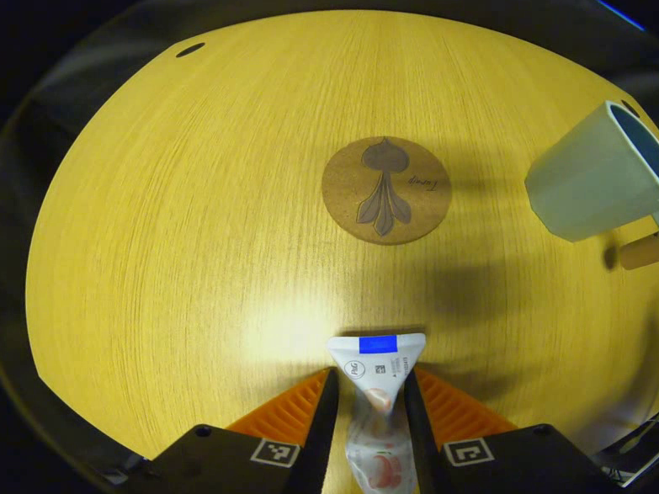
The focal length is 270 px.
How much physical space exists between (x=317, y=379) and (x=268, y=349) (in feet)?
0.12

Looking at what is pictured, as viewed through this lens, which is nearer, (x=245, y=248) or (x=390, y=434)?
(x=390, y=434)

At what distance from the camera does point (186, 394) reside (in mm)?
138

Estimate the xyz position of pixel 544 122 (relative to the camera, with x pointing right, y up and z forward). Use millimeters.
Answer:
(193, 143, 168)

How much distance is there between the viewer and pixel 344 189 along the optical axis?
15.9 centimetres

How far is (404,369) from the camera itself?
0.11m

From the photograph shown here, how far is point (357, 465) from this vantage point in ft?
0.32

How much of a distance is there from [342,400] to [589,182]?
0.656ft

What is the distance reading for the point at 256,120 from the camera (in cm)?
18.5

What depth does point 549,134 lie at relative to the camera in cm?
16.4

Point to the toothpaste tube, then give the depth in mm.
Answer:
(377, 416), 108 mm

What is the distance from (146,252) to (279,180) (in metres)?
0.12

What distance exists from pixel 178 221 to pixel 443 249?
0.576 feet

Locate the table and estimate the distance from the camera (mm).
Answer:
(185, 236), 164 mm

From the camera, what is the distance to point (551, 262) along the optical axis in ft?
0.45

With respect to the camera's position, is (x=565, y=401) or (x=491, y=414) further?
(x=565, y=401)

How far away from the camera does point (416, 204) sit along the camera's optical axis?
0.15 metres

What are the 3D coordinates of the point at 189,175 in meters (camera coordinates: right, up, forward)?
(-0.107, 0.062, 0.177)

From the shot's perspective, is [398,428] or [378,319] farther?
[378,319]
